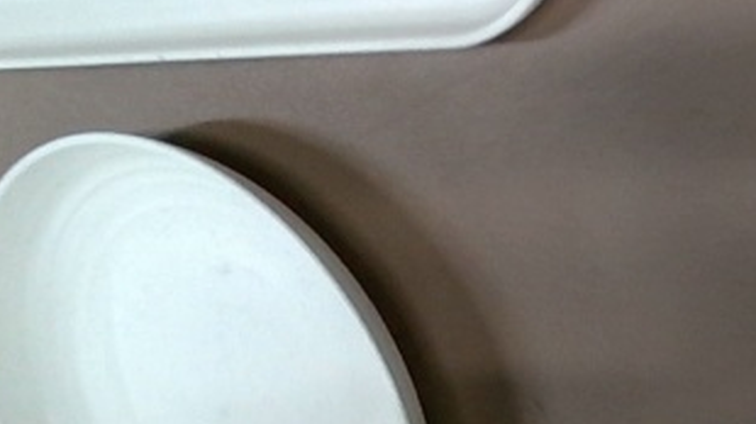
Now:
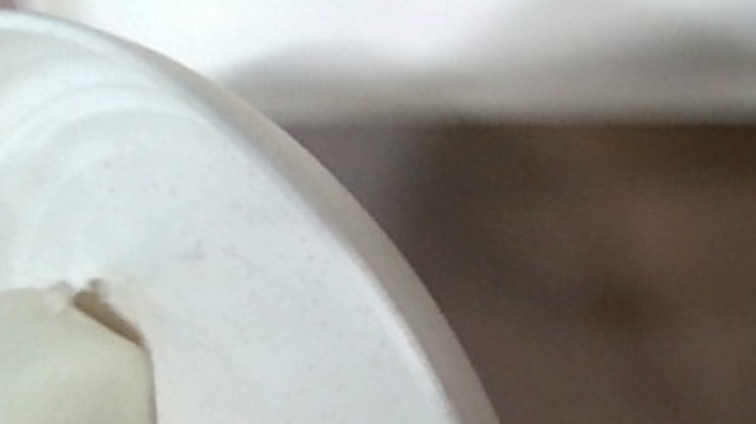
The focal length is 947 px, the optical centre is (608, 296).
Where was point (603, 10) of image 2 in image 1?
out of view
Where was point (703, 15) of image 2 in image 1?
out of view
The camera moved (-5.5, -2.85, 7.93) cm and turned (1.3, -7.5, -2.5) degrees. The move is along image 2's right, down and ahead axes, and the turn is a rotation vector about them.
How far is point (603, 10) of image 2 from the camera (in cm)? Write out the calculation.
Same point in image 1: out of view, so can't triangulate
Depth by eye ≈ 19.1 cm
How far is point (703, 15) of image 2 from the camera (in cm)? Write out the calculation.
Same point in image 1: out of view, so can't triangulate
Depth by eye ≈ 18.0 cm
